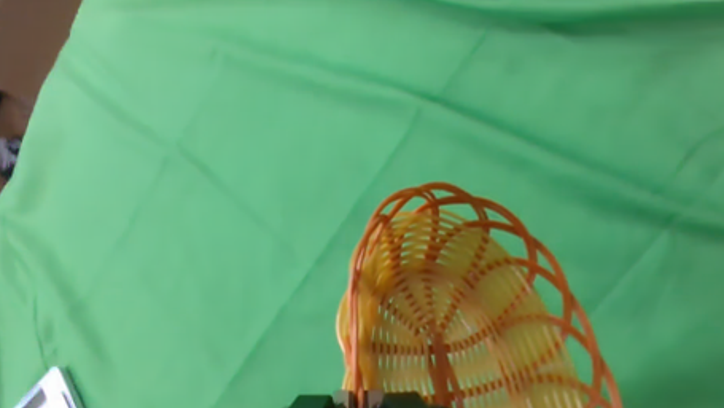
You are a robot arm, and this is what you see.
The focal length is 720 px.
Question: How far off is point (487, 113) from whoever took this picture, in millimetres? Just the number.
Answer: 488

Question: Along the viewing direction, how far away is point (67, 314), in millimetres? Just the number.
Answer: 696

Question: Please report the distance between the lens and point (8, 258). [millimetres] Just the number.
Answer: 742

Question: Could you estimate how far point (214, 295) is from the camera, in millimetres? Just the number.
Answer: 605

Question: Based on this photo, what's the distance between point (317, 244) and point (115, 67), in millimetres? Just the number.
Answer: 283

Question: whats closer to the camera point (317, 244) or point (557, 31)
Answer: point (557, 31)

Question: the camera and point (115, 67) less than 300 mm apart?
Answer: no

